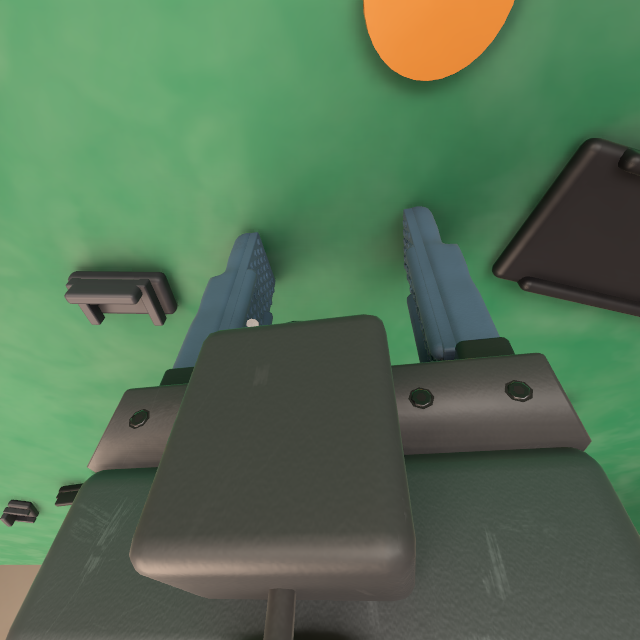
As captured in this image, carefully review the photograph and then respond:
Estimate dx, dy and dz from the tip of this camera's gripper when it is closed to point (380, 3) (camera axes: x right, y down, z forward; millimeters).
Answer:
(10, -53, -62)

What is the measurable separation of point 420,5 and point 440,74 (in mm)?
18

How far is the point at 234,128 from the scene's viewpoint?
0.399ft

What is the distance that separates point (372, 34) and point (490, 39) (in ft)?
0.109

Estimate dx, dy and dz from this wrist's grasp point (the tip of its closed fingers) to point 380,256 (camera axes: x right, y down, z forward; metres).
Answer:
(0.021, 0.003, 0.002)

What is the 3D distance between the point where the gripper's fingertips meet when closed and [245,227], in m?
0.039

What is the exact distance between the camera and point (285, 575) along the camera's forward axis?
0.035m

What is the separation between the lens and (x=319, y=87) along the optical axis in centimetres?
11.2

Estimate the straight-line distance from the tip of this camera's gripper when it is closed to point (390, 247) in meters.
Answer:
0.025

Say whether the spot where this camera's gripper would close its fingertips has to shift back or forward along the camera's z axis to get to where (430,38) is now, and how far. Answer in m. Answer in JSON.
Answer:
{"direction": "back", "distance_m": 0.057}

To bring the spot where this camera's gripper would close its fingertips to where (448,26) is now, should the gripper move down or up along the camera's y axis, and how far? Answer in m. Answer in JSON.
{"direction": "up", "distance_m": 0.049}

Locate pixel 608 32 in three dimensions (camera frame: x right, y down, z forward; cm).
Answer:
(8.3, -8.3, 10.1)

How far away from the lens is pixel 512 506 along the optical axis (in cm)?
5.2

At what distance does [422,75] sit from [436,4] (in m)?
0.016

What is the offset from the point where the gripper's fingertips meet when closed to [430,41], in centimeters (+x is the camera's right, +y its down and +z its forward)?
(2.5, -4.7, -5.6)

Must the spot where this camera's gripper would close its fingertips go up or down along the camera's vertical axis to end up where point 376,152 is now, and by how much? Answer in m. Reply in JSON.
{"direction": "up", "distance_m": 0.029}

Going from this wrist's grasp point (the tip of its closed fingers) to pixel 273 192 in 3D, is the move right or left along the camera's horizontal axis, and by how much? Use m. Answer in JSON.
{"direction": "left", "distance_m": 0.024}

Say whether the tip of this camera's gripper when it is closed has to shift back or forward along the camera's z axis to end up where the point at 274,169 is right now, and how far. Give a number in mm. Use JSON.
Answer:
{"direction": "back", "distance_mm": 24}

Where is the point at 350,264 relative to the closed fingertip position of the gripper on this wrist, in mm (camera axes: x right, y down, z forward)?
(8, 6, 6)

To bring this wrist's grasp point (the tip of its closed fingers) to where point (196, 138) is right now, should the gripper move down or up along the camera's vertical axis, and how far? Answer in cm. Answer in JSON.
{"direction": "up", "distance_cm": 3.3}
